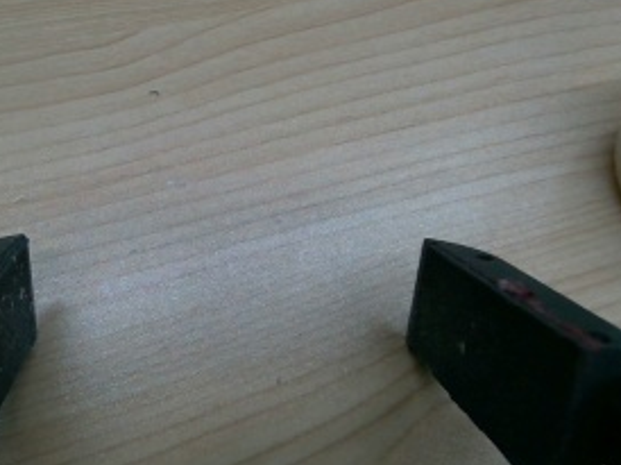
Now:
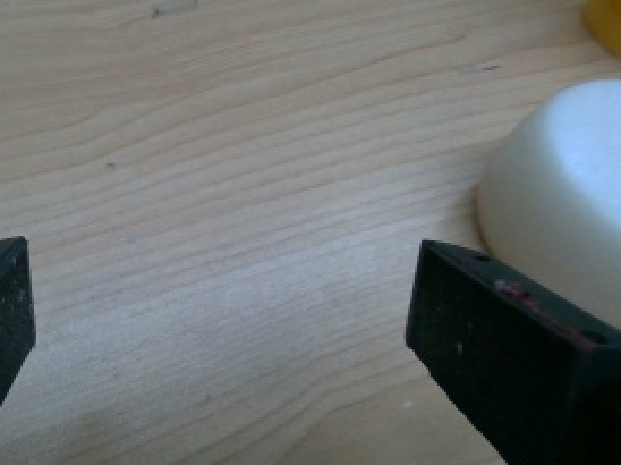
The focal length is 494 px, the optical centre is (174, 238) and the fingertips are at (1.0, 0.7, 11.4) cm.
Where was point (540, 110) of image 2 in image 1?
out of view
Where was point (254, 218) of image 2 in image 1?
[332, 163]
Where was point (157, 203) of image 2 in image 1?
[212, 140]
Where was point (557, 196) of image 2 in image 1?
out of view
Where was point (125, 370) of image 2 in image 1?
[174, 343]
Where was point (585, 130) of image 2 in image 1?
out of view
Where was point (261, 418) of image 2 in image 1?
[346, 411]
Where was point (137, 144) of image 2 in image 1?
[185, 69]
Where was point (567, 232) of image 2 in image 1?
out of view
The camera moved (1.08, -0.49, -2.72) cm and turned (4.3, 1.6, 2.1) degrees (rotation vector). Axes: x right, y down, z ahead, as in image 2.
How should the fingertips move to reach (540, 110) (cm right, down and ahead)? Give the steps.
Match in image 1: out of view, so can't triangulate
Depth: about 13.3 cm
Right of the camera: about 10.0 cm
Down from the camera: about -3.5 cm
Offset = (right, down, depth) - fingertips = (10.0, -3.5, 13.3) - (1.0, 0.7, 11.4) = (9.0, -4.2, 1.9) cm
Would closing now pinch that exact spot? no
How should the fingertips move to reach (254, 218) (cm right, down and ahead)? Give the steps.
Match in image 1: (332, 163)
Lens distortion: small
With the camera's turn undone = (332, 163) rotated by (-4.3, -1.6, -2.1) degrees = (313, 196)
Shift in x = 313 - 254 = 59 px
Pixels from centre = 313 - 174 = 139 px
Depth = (focal length * move right - pixels from centre * move ahead) / shift = (494 * 1.08 - 139 * (-2.72)) / 59 = (533.52 - (-378.08)) / 59 = 911.6 / 59 = 15.5 cm
Right of the camera = (x - centre x) * depth / focal length = (254 - 174) * 15.5 / 494 = 2.5 cm
Down from the camera = (y - centre y) * depth / focal length = (218 - 238) * 15.5 / 494 = -0.6 cm
Offset = (right, down, depth) - fingertips = (2.5, -0.6, 15.5) - (1.0, 0.7, 11.4) = (1.5, -1.3, 4.1) cm
Would closing now pinch that exact spot? no
